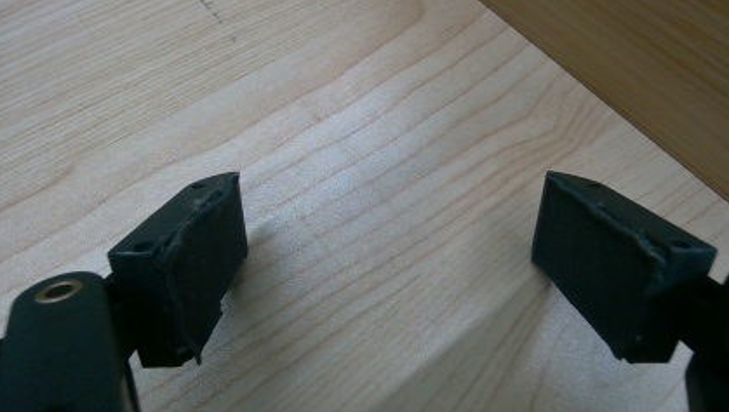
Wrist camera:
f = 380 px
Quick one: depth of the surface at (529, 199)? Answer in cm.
about 10.7 cm
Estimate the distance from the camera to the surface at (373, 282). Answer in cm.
about 9.7 cm
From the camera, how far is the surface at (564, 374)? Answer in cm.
about 8.8 cm
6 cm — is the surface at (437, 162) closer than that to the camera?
no
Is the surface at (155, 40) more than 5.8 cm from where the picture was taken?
yes
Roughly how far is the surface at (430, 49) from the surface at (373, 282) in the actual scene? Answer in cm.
about 8.4 cm
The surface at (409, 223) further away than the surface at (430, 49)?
no
